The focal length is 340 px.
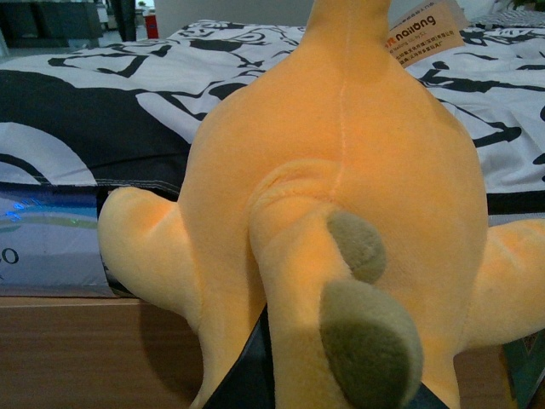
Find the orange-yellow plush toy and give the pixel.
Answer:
(341, 170)

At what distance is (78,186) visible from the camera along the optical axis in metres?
0.201

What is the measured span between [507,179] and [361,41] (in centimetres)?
17.5

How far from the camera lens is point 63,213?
21.6cm

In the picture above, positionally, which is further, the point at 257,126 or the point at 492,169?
the point at 492,169

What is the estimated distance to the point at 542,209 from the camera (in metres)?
0.230

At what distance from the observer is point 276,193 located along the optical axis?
3.67 inches

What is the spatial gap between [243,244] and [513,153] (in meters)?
0.226

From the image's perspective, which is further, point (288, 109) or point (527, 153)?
point (527, 153)

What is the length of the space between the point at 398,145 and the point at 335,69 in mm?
34

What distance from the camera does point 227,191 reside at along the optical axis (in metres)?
0.108

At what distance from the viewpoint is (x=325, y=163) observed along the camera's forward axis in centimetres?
10.0

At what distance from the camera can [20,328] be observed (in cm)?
25.5

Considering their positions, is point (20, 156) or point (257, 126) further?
point (20, 156)

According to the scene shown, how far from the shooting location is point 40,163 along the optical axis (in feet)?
0.654

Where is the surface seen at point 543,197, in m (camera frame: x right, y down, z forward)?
(0.183, -0.007, 0.226)

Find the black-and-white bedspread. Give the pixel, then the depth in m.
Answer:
[127,94], 0.228 m

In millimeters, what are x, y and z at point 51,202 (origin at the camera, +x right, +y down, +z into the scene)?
(-140, -4, 213)

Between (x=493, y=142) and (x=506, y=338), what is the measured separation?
6.46 inches
